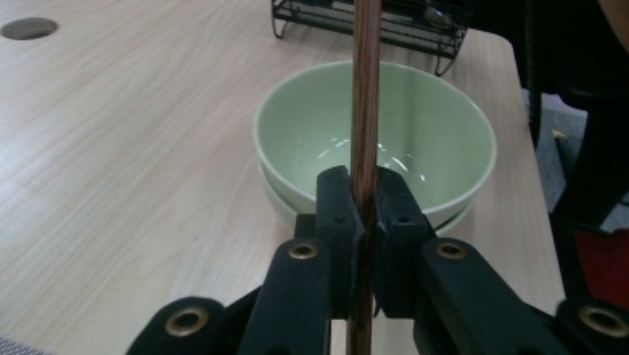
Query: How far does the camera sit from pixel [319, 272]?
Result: Around 6.6 centimeters.
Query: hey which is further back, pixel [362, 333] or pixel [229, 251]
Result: I think pixel [229, 251].
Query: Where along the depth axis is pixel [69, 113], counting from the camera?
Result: Close to 28.7 centimeters.
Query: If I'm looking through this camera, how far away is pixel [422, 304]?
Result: Depth: 7.6 centimeters.
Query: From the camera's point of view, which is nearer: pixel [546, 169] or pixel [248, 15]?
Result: It's pixel [248, 15].
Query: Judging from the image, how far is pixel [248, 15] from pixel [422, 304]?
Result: Roughly 44.0 centimeters in a straight line.
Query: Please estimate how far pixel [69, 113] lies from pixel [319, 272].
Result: 30.6 centimeters or so.
